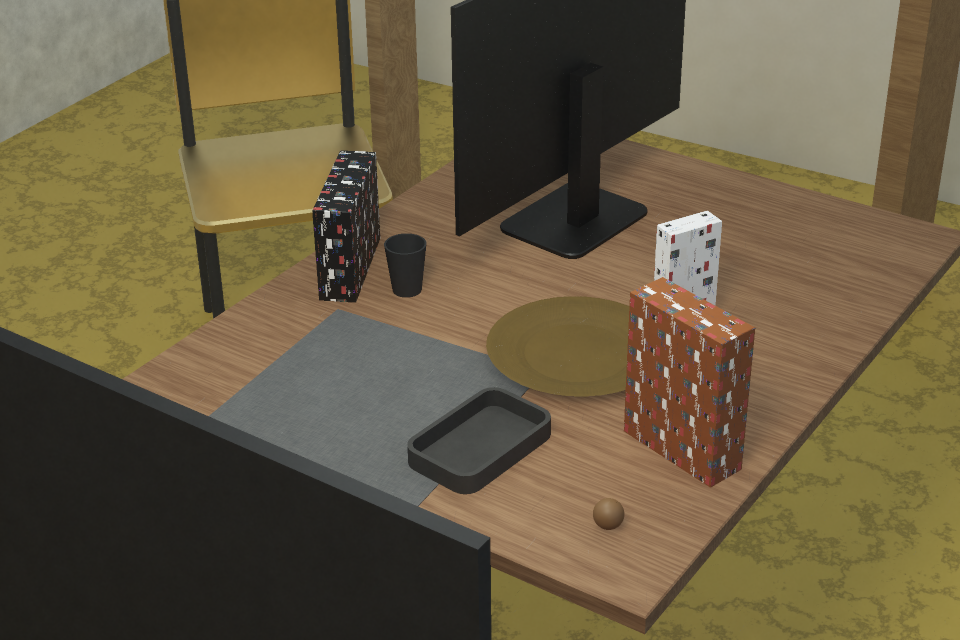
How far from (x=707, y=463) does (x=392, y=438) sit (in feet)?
1.409

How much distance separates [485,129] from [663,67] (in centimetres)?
47.9

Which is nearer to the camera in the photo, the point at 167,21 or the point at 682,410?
the point at 682,410

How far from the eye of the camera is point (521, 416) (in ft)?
7.238

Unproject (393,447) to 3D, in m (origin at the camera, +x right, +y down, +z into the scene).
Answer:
(-0.117, 0.173, 2.156)

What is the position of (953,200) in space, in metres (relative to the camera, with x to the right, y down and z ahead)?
(1.314, -0.332, 4.416)

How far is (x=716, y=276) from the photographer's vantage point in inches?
93.69

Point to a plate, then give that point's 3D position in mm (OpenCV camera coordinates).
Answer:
(563, 345), at (124, 38, 2356)

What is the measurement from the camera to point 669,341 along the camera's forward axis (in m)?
2.035

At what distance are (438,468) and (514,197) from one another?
1.963ft

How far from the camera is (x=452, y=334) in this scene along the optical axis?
2.395 meters

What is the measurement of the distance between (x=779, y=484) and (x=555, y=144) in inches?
45.47

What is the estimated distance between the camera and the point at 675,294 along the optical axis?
2.055 metres

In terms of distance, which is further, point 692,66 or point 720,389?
point 692,66

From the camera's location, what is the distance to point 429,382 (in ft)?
7.499

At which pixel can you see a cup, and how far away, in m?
(406,263), 2.444 m

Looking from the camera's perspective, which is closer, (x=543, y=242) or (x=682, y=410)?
(x=682, y=410)

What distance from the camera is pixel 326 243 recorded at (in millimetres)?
2423

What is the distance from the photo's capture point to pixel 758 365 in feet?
7.596
